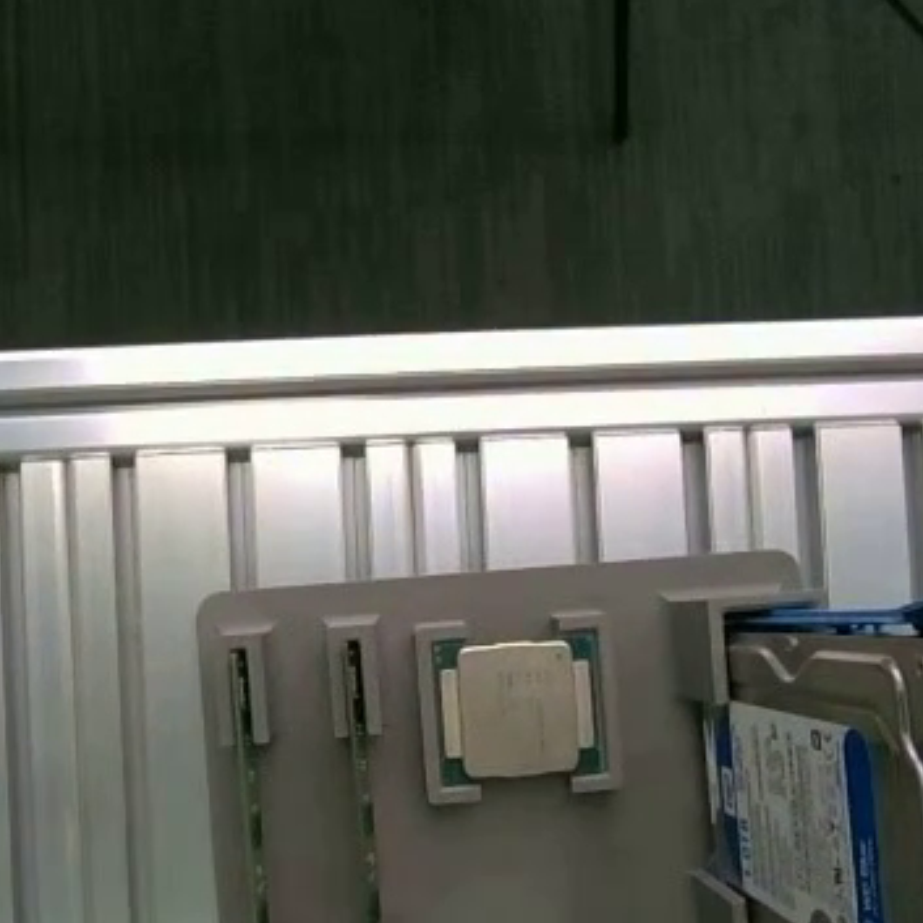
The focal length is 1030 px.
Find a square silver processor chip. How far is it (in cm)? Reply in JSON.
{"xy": [516, 688], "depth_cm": 33.7}
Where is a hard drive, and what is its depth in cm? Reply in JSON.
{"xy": [900, 892], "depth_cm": 22.4}
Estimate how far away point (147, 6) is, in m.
1.22
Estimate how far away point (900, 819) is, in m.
0.22
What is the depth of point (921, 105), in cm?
126.7
